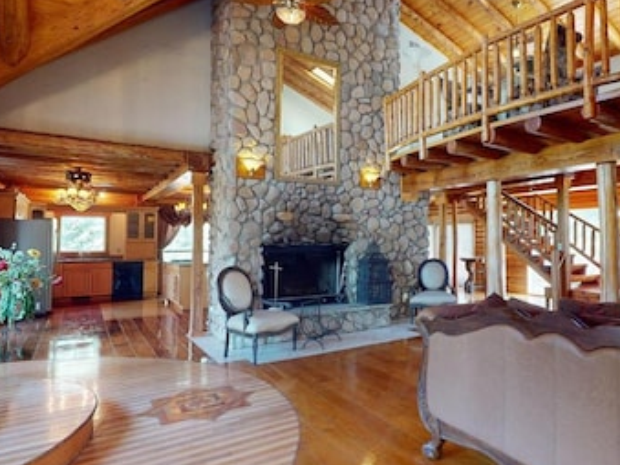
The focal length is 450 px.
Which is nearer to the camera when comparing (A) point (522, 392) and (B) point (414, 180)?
(A) point (522, 392)

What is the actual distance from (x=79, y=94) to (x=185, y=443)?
15.9 feet

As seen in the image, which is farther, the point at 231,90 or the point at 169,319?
the point at 169,319

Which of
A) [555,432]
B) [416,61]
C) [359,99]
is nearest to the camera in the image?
[555,432]

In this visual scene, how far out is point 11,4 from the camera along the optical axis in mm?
5082

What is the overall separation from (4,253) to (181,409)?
10.2ft

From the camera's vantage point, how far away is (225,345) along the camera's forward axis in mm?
5621

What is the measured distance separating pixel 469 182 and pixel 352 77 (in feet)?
8.38

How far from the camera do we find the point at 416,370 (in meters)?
4.57

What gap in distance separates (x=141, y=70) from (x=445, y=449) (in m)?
6.11

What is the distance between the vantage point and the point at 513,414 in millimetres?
2156

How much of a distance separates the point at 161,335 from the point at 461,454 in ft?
16.5

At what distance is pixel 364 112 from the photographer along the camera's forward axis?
7.12 metres

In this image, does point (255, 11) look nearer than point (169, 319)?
Yes

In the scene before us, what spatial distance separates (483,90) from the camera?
4483 mm

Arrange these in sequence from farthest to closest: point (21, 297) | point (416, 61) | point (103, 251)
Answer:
point (103, 251) > point (416, 61) > point (21, 297)

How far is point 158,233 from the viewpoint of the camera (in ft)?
38.2

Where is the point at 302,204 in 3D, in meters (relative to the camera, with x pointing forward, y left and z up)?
(6.69, 0.01, 0.41)

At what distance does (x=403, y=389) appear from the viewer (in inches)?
159

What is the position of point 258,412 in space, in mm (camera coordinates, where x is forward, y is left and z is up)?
(3727, 335, -1401)

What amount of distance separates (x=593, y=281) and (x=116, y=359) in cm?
817

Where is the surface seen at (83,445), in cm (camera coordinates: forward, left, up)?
(333, 136, -136)

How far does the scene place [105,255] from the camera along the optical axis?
1118 cm
